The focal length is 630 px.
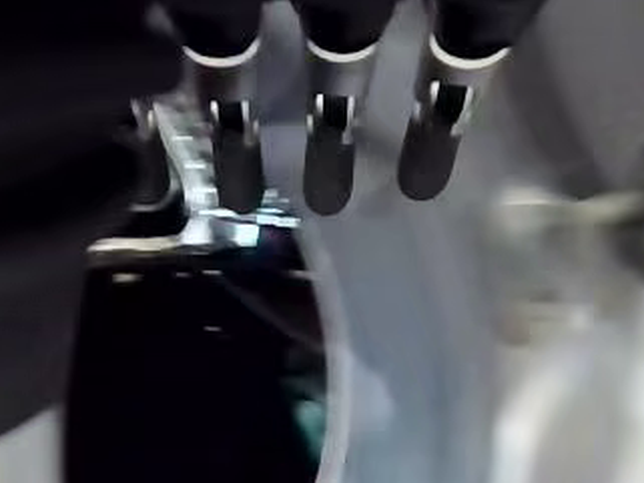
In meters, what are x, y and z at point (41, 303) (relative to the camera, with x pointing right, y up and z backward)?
(-0.026, -0.006, -0.059)

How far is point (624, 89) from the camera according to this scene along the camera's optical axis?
19.9 cm

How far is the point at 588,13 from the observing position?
199 mm

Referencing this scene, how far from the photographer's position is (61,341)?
0.212 ft

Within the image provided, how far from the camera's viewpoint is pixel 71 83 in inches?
2.07

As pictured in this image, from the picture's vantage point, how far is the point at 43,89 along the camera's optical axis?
2.01 inches

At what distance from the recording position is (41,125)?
0.171ft

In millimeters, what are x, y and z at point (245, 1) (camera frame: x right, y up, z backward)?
(-8, 24, -68)

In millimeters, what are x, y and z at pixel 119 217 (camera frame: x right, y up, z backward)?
(-20, 2, -62)

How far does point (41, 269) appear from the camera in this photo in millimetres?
56

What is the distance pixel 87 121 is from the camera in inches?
2.18

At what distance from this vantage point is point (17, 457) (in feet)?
0.215
